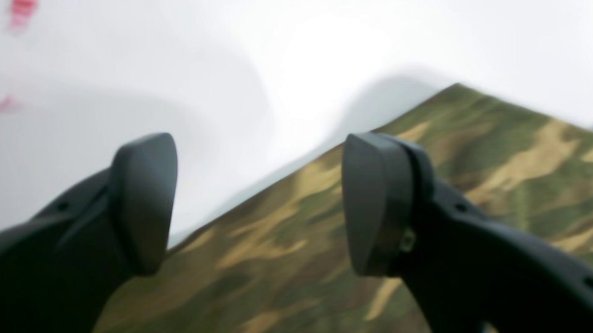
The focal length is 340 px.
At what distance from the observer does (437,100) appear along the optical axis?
186 millimetres

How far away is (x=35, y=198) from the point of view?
13.0 cm

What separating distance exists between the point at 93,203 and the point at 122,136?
74 millimetres

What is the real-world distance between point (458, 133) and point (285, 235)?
108 millimetres

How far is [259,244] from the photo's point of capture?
153 millimetres

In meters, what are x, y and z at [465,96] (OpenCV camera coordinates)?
(0.091, -0.038, 0.189)

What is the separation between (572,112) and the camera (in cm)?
20.3

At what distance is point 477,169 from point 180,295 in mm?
161

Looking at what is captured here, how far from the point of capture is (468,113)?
188mm

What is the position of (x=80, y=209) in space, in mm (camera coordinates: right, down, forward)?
(-49, 10, 71)

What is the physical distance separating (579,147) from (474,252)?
18.1 cm

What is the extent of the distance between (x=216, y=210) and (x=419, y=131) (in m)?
0.112

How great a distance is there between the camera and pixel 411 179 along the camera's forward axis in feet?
0.268

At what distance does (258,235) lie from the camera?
154mm

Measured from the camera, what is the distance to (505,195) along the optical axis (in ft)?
0.606

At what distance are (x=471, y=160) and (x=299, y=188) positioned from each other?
0.094 meters

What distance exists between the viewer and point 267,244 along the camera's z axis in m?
0.154

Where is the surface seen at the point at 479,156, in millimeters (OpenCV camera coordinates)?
(96, -5, 185)
